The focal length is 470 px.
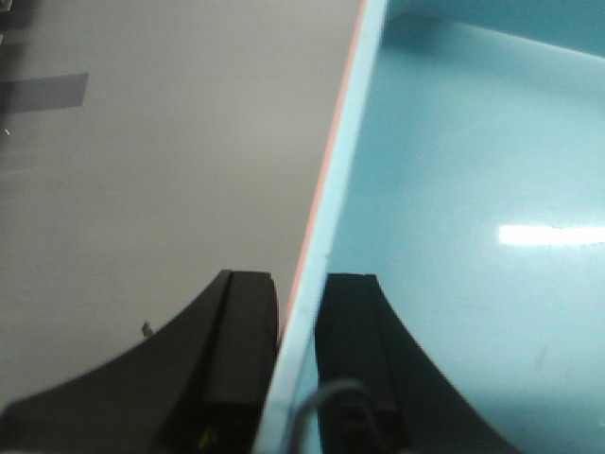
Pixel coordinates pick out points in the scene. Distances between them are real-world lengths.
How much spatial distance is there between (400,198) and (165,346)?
0.143 m

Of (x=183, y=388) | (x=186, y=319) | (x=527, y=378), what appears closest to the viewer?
(x=183, y=388)

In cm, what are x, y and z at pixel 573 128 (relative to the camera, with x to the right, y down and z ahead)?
(12.1, -3.3, 20.2)

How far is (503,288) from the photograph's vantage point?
19.0cm

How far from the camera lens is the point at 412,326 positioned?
0.198 meters

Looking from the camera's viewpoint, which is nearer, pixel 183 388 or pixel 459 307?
pixel 183 388

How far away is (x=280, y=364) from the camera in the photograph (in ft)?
0.299

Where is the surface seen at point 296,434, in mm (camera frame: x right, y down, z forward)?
(1, 43, 88)

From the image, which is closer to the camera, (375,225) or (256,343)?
(256,343)

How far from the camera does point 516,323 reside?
7.42 inches

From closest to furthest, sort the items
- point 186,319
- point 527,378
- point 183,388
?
point 183,388, point 186,319, point 527,378

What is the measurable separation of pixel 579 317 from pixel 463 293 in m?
0.046

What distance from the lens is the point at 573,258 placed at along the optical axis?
194mm

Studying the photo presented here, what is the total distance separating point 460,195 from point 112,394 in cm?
16.6

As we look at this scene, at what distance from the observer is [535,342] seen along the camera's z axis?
18.7cm

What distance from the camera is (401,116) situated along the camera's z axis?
21.1 centimetres

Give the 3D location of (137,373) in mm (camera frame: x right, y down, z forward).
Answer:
(-24, 26, 73)

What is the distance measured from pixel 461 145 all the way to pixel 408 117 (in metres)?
0.026

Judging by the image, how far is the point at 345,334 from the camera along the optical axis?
0.295 feet

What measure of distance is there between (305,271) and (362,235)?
10.9cm

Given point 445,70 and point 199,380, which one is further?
point 445,70

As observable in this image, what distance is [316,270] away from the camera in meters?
0.099

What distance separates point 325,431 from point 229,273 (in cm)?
4.1
